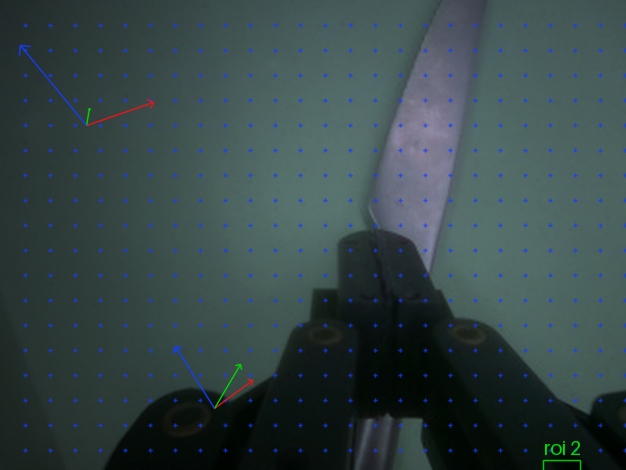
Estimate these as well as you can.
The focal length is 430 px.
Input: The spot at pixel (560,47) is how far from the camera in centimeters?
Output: ~12.3 cm.
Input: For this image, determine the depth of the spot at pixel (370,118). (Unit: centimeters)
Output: ~12.2 cm.
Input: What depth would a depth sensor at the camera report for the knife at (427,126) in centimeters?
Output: ~12.1 cm.
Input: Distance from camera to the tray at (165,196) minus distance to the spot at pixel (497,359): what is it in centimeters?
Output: ~5.8 cm.
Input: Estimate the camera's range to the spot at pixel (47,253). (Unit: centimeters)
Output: ~12.0 cm.
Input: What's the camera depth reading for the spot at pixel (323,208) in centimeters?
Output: ~11.9 cm.
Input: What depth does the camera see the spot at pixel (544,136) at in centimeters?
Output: ~11.9 cm.
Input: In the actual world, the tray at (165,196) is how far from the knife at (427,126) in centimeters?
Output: ~7.7 cm.
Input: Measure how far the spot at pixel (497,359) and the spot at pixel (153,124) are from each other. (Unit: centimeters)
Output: ~10.9 cm.
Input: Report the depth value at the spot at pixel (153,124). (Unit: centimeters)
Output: ~12.4 cm.
